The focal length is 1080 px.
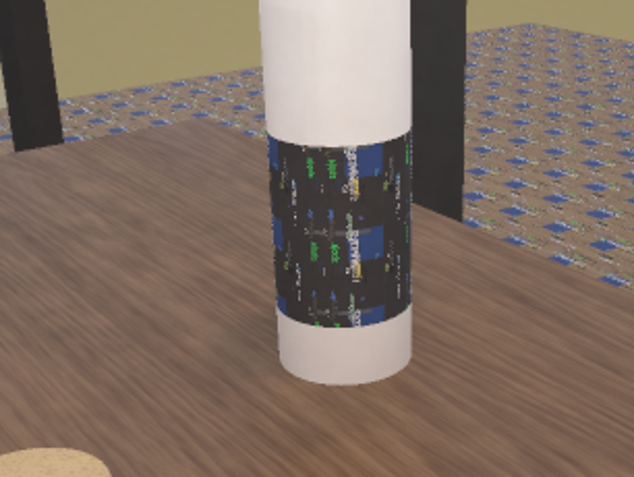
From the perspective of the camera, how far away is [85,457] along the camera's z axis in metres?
0.605

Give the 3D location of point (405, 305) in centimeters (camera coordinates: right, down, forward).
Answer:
(5.6, 4.3, 68.2)

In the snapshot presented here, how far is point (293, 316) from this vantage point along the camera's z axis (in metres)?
0.676

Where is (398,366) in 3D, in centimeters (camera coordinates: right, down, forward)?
(5.3, 8.2, 69.0)

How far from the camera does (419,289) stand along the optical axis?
81.2 cm

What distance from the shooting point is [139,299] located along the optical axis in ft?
2.669

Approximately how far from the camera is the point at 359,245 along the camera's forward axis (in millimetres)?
645

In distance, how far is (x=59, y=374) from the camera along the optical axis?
70.7 cm

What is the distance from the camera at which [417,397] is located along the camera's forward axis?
659mm

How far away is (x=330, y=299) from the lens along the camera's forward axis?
0.657 m

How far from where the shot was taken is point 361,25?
599mm
